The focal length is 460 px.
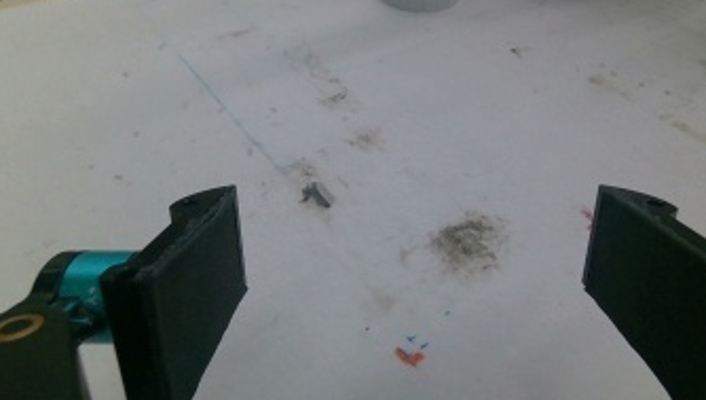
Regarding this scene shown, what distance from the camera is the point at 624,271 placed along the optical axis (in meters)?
0.089

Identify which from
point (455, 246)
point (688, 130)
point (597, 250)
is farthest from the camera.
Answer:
point (688, 130)

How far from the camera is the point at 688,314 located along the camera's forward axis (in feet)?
0.238

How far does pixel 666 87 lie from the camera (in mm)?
252

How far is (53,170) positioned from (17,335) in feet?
0.590

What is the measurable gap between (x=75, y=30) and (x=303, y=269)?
25.2cm

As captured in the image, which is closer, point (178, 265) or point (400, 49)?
point (178, 265)

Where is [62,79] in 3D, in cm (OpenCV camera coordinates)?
(-16.5, -6.8, 26.8)

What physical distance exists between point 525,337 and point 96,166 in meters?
0.198

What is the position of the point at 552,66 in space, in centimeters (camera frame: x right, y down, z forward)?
(11.9, -7.9, 26.8)

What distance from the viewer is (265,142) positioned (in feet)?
0.738

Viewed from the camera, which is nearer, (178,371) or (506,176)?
(178,371)

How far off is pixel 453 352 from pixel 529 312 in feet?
0.106

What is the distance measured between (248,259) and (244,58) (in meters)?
0.152

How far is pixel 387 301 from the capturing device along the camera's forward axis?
0.163 m

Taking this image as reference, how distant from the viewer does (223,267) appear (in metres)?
0.093

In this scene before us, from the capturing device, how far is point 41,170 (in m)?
0.215

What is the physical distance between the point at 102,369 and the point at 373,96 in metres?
0.177

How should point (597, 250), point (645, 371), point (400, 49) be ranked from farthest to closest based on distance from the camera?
1. point (400, 49)
2. point (645, 371)
3. point (597, 250)

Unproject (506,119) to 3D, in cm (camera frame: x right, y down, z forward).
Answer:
(7.9, -4.1, 23.4)

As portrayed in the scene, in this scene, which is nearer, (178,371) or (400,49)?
(178,371)

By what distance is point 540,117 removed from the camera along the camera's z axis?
0.235m

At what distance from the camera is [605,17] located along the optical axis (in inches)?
12.24
